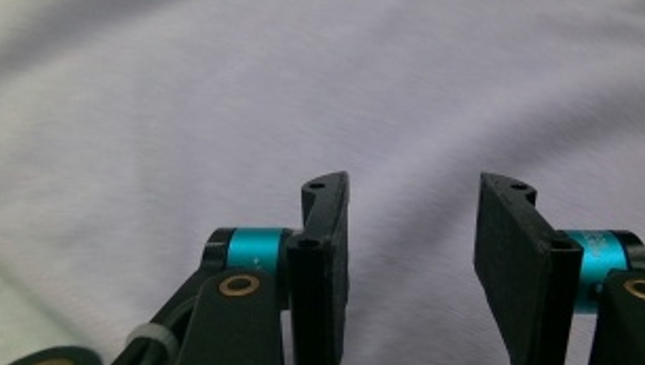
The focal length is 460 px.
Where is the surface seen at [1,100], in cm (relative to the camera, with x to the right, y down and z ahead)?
(-11.4, -2.9, 17.6)

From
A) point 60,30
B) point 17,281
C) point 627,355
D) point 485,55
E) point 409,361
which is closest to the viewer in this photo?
point 627,355

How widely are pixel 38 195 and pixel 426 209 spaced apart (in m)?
0.120

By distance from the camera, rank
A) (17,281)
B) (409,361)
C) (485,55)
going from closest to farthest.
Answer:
1. (409,361)
2. (17,281)
3. (485,55)

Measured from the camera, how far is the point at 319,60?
0.590 feet

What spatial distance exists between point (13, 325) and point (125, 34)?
0.118 meters

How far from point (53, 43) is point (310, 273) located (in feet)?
0.572

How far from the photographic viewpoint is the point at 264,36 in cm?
18.9

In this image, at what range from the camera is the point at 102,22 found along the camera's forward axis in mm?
200

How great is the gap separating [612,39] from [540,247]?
159 millimetres

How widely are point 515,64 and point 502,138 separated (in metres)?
0.040

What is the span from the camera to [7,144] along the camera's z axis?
16.3 centimetres

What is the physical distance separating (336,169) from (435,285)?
49 millimetres

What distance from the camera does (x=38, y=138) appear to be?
164mm

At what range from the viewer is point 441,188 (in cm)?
14.3

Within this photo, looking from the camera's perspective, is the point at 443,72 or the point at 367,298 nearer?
the point at 367,298

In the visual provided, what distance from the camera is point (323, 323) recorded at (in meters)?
0.073

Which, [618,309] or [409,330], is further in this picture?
[409,330]

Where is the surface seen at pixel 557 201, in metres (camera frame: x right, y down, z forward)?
(0.074, 0.006, 0.137)

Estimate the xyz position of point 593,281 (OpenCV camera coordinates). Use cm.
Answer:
(4.5, 1.7, 7.1)

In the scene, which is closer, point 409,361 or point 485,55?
point 409,361

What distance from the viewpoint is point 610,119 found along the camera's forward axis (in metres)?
0.156

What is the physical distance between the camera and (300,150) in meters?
0.155
